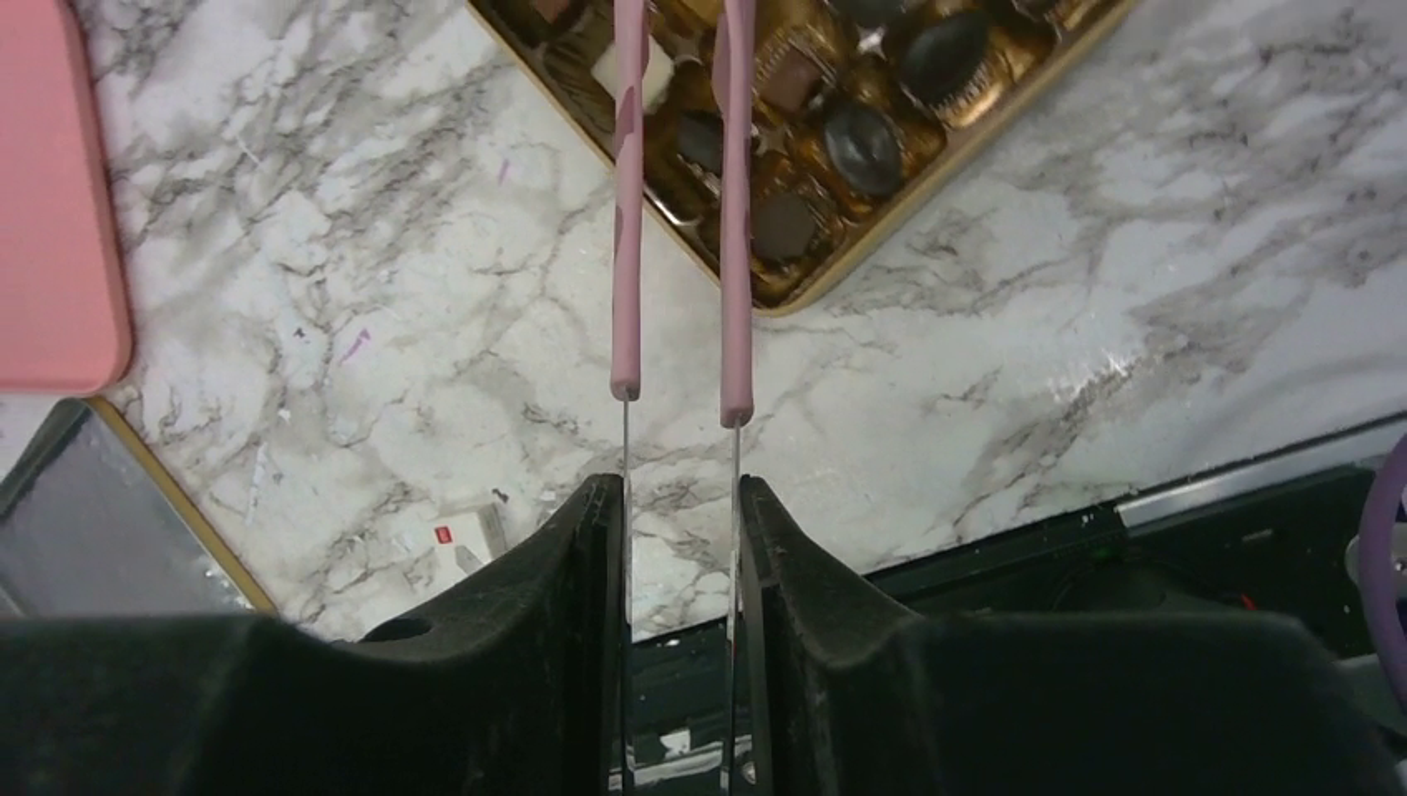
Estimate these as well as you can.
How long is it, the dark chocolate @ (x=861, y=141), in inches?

1.3

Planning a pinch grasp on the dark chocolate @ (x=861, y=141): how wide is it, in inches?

0.9

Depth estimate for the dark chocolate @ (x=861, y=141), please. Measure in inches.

9.6

